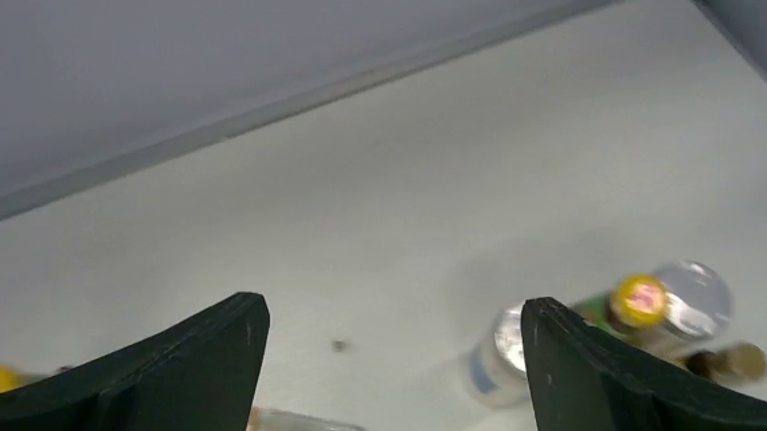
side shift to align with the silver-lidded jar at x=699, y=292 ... 21.2 centimeters right
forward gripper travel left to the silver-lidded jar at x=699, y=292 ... 13.2 centimeters
